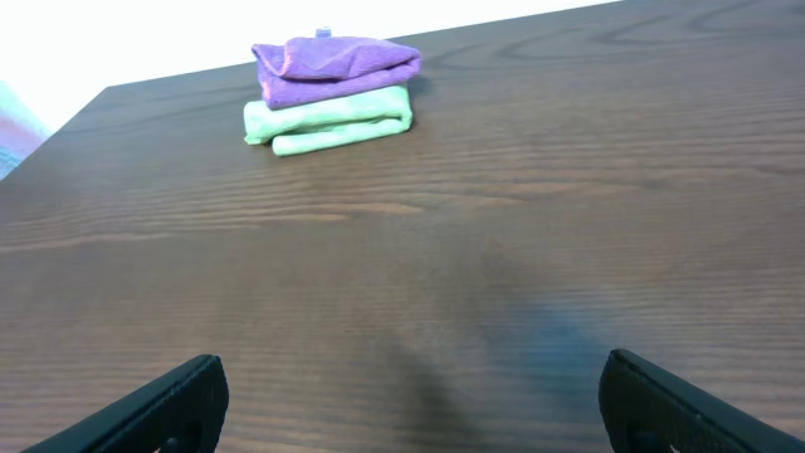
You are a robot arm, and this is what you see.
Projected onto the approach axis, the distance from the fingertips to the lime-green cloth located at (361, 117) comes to 321 mm.
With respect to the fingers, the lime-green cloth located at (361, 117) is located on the left.
